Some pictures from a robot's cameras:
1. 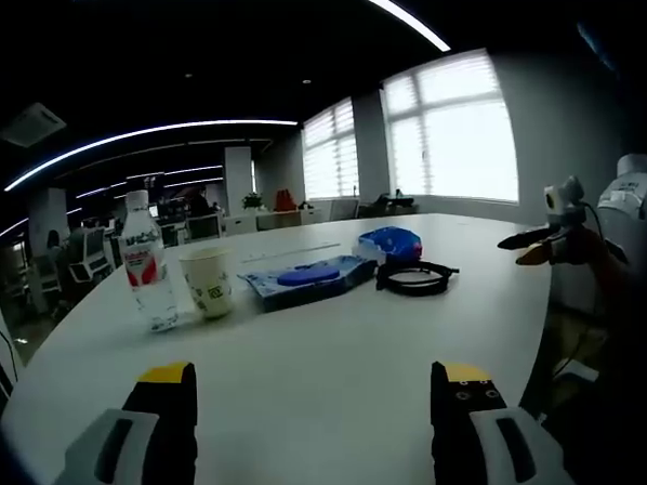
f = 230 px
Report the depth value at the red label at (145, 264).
That's 0.22 m.
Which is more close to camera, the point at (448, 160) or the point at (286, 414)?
The point at (286, 414) sits closer.
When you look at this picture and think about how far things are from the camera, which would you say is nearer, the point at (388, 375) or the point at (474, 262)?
The point at (388, 375), I think.
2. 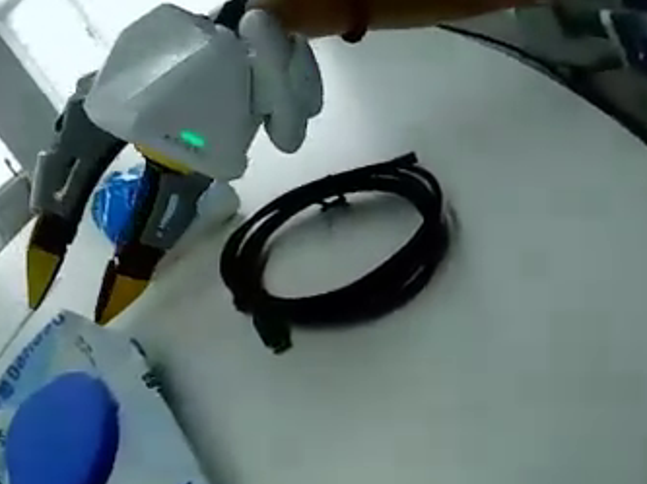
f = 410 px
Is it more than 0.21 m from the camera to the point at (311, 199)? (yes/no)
yes
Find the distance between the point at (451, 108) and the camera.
The point at (451, 108) sits about 0.36 m away.
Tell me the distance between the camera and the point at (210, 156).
Depth: 0.15 m.
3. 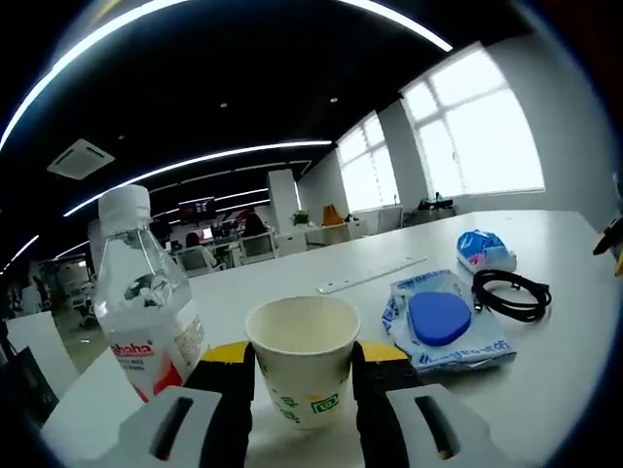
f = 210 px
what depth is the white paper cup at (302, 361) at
Roughly 0.09 m from the viewpoint.
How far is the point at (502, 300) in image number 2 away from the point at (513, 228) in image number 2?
They're about 0.05 m apart.
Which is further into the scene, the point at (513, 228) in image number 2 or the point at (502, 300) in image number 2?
The point at (513, 228) in image number 2, I'd say.
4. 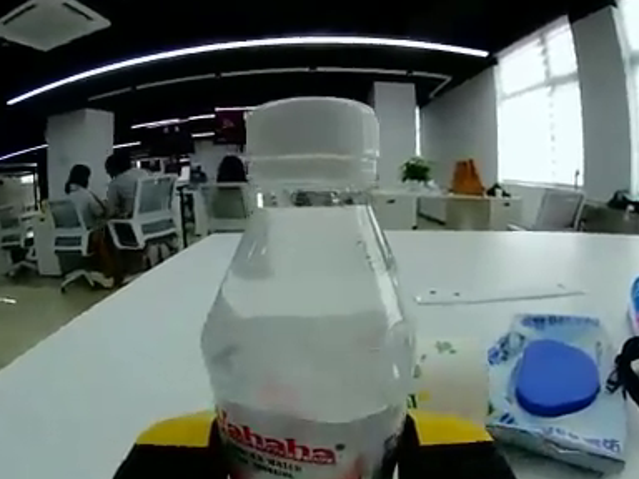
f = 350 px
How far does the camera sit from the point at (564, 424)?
About 0.17 m from the camera.
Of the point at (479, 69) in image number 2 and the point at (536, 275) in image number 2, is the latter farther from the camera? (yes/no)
no
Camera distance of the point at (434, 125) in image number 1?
2.22 m or so.
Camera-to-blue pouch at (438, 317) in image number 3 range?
The camera is 0.18 m from the blue pouch at (438, 317) in image number 3.
